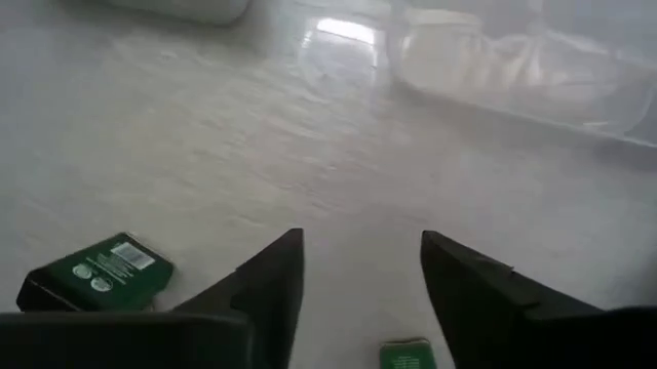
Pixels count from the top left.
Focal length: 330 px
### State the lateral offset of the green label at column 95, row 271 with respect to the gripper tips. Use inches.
left: 7.2

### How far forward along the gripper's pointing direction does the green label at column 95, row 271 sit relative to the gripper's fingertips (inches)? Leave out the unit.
4.2

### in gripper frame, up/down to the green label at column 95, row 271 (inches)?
down: 3.4

